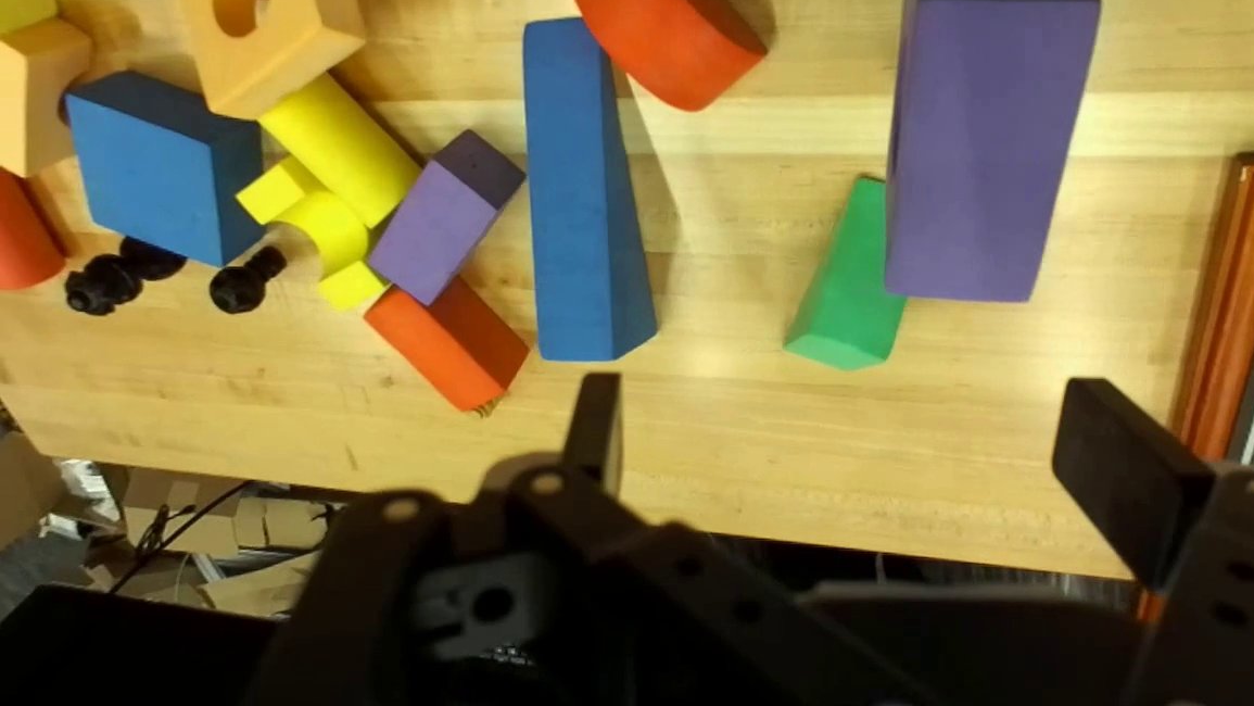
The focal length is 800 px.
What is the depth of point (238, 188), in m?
0.403
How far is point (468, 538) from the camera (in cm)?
10.9
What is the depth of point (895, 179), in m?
0.198
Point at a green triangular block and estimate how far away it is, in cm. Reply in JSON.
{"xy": [847, 322], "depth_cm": 34.0}
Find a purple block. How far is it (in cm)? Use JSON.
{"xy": [460, 193], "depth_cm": 35.7}
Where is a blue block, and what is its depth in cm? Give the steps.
Position in the image: (595, 311)
Opposite edges: (530, 193), (631, 187)
Apparent span = sqrt((631 - 530)^2 + (193 - 187)^2) = 101 px
Physical span: about 4.5 cm
Depth = focal length * physical span / apparent span = 800 * 4.5 / 101 = 35.6 cm
